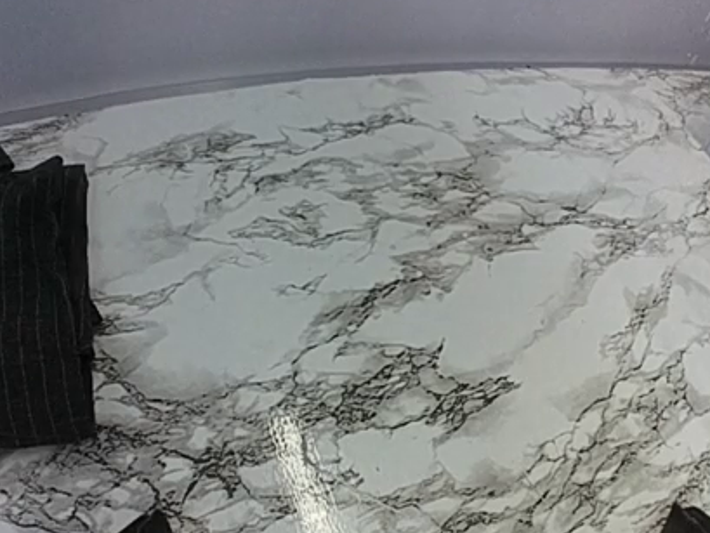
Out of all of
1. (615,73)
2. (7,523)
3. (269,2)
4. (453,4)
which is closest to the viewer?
(7,523)

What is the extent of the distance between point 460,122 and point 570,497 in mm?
333

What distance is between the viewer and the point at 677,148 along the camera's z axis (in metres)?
0.55

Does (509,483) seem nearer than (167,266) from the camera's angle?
Yes

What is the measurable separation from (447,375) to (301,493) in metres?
0.12

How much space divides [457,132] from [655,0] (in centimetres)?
33.8

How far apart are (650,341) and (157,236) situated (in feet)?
1.21

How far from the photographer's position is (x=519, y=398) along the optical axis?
1.186 feet

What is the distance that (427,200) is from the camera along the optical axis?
0.45m

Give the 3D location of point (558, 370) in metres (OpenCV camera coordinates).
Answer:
(0.137, 0.071, 0.376)

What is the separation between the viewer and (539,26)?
0.57 meters

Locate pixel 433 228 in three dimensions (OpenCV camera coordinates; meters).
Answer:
(0.058, -0.028, 0.434)

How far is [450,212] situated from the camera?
44.5cm

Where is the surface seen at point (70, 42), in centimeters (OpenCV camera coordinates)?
(-24.3, -18.4, 43.0)

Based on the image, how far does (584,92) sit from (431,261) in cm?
31.2

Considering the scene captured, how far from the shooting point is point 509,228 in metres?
0.45

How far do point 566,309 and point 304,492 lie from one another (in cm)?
22.8

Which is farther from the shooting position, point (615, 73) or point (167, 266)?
point (615, 73)

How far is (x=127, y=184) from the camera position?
0.42 meters

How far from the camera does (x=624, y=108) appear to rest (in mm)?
577

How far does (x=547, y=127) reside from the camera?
0.53m

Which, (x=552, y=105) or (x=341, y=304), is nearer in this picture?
(x=341, y=304)

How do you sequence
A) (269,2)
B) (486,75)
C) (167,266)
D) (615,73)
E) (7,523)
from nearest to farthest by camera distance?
1. (7,523)
2. (167,266)
3. (269,2)
4. (486,75)
5. (615,73)
